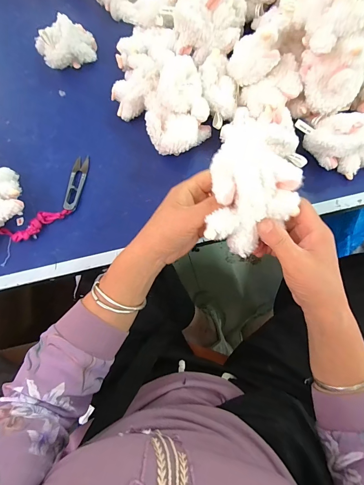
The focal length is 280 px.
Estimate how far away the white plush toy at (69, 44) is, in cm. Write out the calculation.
Endpoints: (34, 45), (97, 45)
True size ≈ 11.7 cm
Size in the image = 97 - 34 = 63 px
Depth = focal length * true size / size in the image = 280 * 11.7 / 63 = 52.0 cm
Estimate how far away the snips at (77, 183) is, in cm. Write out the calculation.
Endpoints: (87, 156), (72, 211)
True size ≈ 9.1 cm
Size in the image = sqrt((87 - 72)^2 + (211 - 156)^2) = 57 px
Depth = focal length * true size / size in the image = 280 * 9.1 / 57 = 44.7 cm
